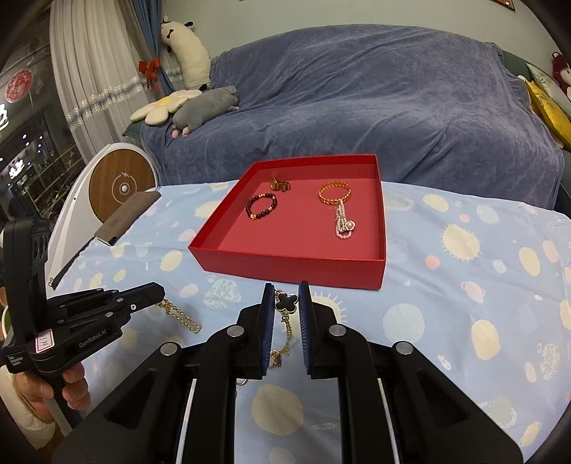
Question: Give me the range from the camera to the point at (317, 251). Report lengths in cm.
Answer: about 28 centimetres

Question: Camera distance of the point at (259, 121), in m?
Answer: about 0.88 metres

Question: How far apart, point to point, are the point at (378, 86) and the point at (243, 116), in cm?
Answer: about 69 centimetres

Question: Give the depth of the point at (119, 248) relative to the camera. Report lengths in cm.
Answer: about 39 centimetres

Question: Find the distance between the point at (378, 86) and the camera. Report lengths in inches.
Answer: about 32 inches

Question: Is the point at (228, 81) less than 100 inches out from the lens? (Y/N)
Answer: Y

